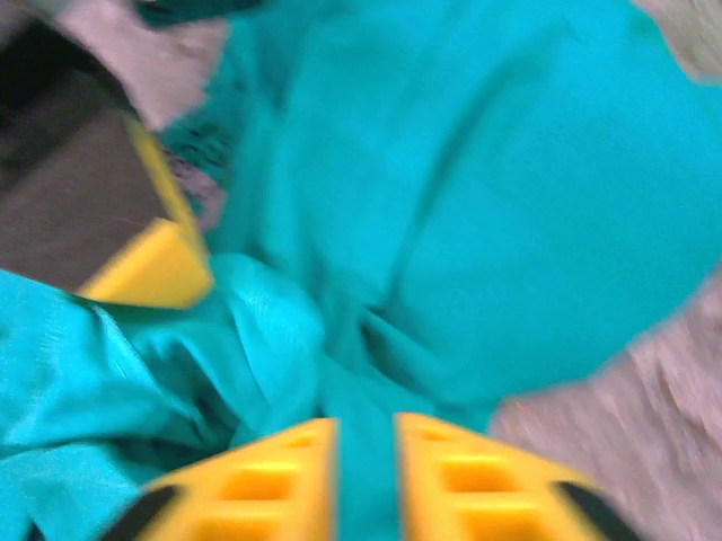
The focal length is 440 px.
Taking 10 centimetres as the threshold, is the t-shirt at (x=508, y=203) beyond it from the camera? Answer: yes
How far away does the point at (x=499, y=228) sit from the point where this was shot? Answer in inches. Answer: approximately 7.9 inches
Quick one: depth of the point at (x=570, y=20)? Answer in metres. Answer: approximately 0.231 metres
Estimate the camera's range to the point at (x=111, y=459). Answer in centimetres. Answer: approximately 16.4 centimetres
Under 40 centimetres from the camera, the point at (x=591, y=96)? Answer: yes
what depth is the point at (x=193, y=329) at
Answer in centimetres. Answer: approximately 15.7 centimetres
